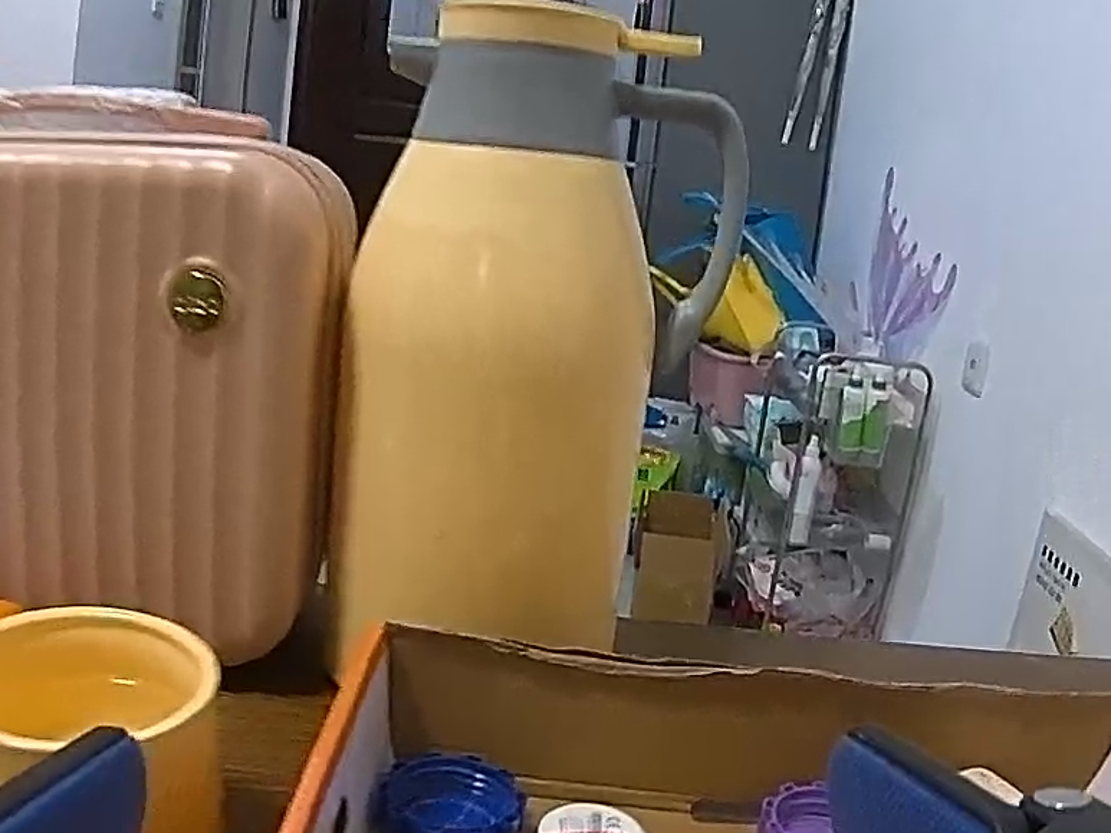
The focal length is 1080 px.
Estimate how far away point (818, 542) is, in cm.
210.0
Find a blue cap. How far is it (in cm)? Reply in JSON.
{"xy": [446, 800], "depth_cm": 38.1}
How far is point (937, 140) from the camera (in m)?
2.05
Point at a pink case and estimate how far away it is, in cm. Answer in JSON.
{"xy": [22, 362], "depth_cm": 42.4}
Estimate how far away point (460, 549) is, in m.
0.45
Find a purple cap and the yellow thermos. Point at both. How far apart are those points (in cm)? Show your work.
Purple cap: pixel (798, 829), depth ≈ 38.1 cm
Yellow thermos: pixel (496, 377), depth ≈ 43.1 cm
Difference in the image plane ≈ 20.8 cm
Depth difference = 43.1 - 38.1 = 5.0 cm
Distance = sqrt(difference in the image plane^2 + depth difference^2) = sqrt(20.8^2 + 5.0^2) = 21.4 cm
